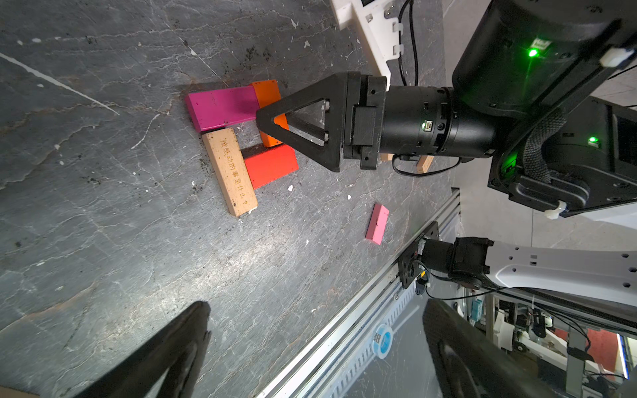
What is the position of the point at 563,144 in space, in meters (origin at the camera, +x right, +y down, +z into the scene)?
(0.178, -0.031, 0.161)

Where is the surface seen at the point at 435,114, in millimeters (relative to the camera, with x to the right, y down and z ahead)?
(94, -56, 178)

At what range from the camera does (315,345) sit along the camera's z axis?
310mm

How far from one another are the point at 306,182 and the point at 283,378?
0.23m

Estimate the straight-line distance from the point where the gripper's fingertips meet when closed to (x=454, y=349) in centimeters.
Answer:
5.1

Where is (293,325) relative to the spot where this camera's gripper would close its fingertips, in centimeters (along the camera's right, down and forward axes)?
(-3.0, 11.0, 18.7)

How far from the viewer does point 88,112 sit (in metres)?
0.15

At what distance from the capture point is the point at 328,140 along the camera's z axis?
17.0cm

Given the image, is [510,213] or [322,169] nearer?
[322,169]

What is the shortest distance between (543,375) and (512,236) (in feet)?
2.86

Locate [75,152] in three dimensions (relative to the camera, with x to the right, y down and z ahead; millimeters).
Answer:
(-162, -24, 148)

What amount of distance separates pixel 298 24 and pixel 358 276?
350mm

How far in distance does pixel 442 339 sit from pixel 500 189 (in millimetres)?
161

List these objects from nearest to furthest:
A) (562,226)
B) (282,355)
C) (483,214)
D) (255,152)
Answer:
(255,152) → (282,355) → (562,226) → (483,214)

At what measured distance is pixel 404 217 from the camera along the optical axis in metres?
0.48

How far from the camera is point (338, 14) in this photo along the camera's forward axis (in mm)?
167

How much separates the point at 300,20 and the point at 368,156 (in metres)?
0.20

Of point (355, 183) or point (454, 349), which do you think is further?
point (355, 183)

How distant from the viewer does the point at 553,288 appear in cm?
32.8

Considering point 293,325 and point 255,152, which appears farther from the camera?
point 293,325

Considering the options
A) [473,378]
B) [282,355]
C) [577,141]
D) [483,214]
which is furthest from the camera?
[483,214]

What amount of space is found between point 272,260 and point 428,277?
1.555ft

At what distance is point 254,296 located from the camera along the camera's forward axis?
24.3cm

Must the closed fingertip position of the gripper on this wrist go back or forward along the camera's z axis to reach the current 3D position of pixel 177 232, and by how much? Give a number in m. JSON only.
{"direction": "forward", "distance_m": 0.095}

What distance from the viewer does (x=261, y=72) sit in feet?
0.78

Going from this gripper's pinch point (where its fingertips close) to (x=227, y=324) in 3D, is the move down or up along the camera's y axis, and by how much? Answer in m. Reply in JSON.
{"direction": "down", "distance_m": 0.076}

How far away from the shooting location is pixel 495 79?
5.38 inches
